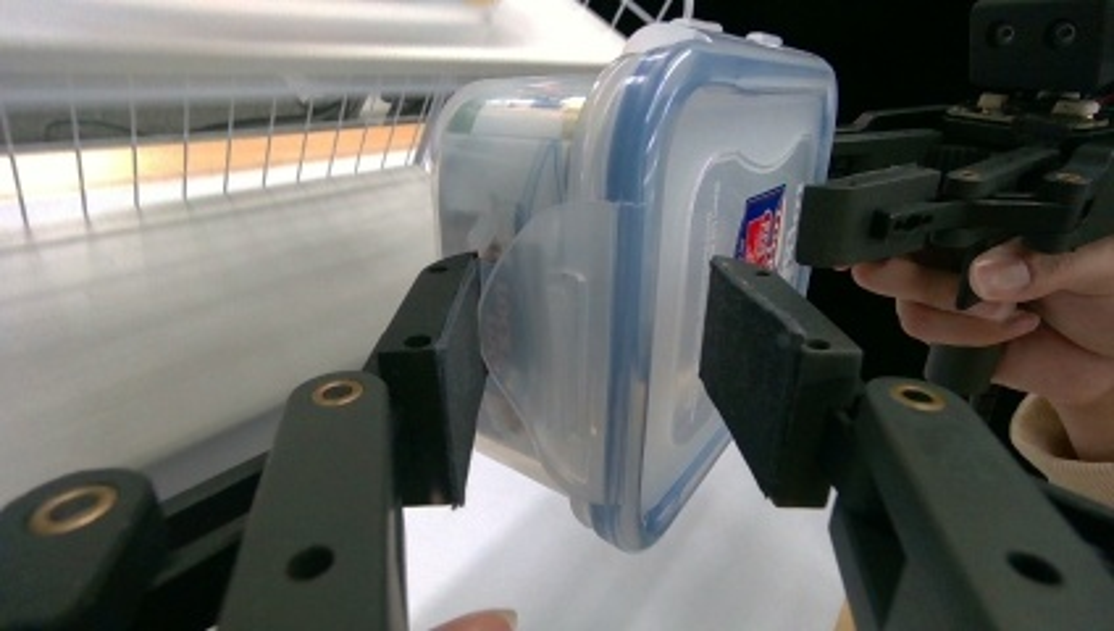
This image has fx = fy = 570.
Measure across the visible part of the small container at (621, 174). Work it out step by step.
Actual size ≈ 9.5 cm
Edge pixels: (569, 494), (649, 38)
Size in pixels = sqrt((649 - 569)^2 + (494 - 38)^2) = 463 px
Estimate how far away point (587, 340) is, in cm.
10.6
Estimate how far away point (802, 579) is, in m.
0.387
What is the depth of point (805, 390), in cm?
8.0
